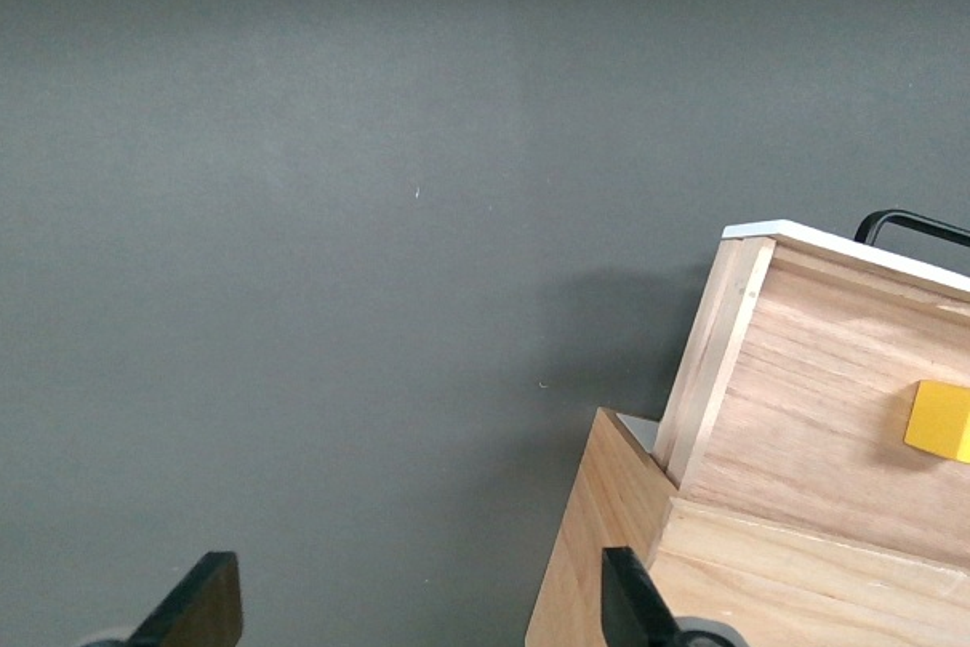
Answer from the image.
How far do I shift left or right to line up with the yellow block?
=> Right 337 mm
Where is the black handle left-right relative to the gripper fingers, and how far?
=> Right 299 mm
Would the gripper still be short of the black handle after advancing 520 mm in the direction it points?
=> No
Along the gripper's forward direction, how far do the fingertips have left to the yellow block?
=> Approximately 258 mm
